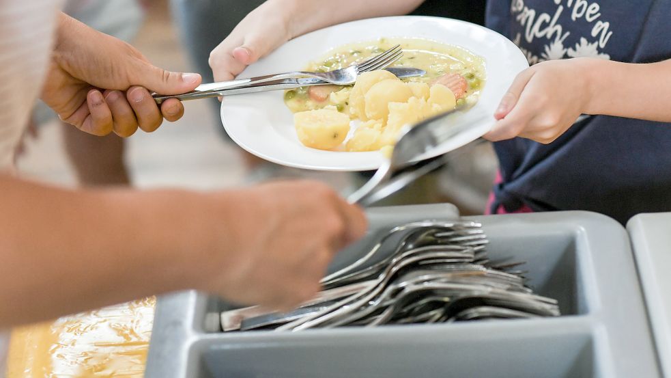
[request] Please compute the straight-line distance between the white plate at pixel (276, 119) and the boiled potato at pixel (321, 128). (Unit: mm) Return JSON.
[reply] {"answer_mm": 56}
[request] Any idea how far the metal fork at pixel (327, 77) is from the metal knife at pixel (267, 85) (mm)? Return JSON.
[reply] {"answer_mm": 47}
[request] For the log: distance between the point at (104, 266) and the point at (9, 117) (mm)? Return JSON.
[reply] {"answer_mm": 123}
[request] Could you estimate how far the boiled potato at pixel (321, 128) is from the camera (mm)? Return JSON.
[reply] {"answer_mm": 715}
